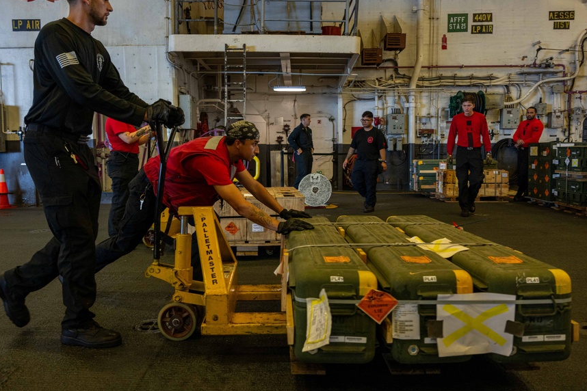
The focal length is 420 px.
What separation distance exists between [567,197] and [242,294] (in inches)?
310

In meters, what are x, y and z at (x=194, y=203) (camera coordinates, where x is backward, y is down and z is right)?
(-2.92, 0.05, -0.69)

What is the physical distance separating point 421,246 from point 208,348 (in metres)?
1.40

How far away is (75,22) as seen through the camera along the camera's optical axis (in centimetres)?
252

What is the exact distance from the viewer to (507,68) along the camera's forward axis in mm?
13219

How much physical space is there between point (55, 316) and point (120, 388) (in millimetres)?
1280

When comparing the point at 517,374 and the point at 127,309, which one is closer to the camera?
the point at 517,374

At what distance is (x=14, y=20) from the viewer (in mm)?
9409

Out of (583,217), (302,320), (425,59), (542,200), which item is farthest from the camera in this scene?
(425,59)

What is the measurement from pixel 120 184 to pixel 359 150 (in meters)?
4.58

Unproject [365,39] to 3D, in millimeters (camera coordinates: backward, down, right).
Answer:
(-13017, -4827, 2225)

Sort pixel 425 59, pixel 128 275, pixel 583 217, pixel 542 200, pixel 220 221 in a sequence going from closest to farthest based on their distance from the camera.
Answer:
1. pixel 128 275
2. pixel 220 221
3. pixel 583 217
4. pixel 542 200
5. pixel 425 59

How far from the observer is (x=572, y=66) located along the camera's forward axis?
1323 cm

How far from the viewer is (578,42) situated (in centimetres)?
1306

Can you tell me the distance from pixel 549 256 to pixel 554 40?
36.6 feet

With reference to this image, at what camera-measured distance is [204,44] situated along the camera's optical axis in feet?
31.2

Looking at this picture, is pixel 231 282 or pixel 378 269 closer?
pixel 378 269

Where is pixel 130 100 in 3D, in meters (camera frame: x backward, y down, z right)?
(-2.86, -0.65, -1.12)

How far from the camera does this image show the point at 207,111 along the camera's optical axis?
13316 mm

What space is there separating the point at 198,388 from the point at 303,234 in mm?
1022

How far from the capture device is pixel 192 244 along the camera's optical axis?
10.1 feet

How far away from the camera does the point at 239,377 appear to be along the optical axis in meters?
2.22

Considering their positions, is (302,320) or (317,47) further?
(317,47)
